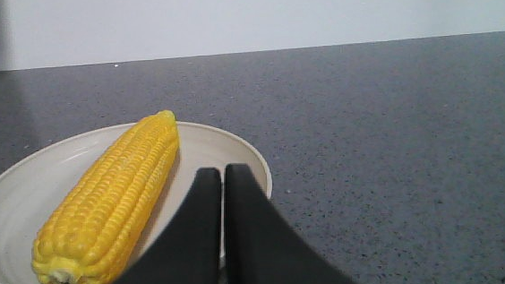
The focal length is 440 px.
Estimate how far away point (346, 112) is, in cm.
44.9
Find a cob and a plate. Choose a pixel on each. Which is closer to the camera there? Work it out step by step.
Cob: at (84, 244), depth: about 22.3 cm
Plate: at (4, 219), depth: about 28.1 cm
Comparison: 22.3 < 28.1
Answer: cob
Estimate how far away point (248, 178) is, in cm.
10.6
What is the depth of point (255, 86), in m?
0.533
